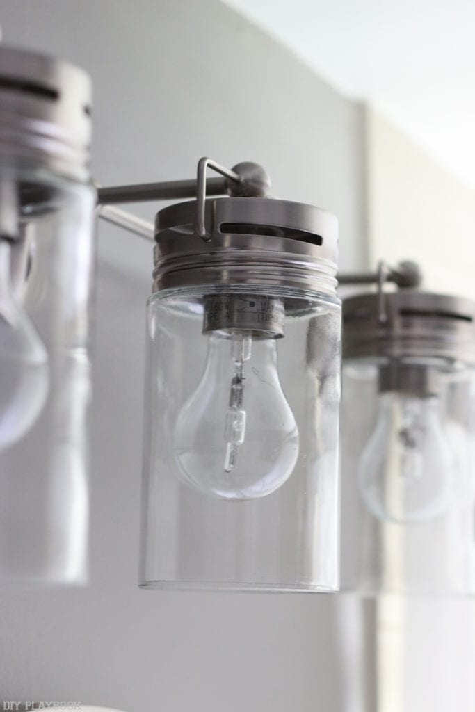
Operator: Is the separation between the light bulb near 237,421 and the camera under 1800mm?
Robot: yes
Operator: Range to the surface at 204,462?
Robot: approx. 725mm
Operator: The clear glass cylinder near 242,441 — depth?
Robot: approx. 723mm
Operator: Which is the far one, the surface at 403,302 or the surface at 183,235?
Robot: the surface at 403,302
